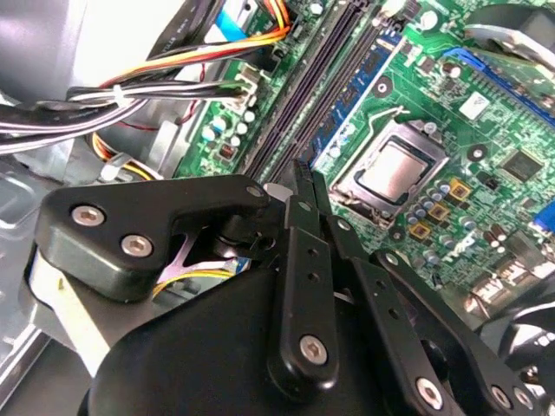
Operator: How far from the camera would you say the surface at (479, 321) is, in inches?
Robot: 9.6 in
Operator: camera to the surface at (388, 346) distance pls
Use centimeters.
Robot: 7.5 cm
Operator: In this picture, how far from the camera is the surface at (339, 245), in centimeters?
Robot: 11.7 cm
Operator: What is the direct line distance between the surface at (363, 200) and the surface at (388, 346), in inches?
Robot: 6.4 in
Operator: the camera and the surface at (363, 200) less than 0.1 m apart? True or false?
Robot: false
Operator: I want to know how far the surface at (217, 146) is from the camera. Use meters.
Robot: 0.217 m
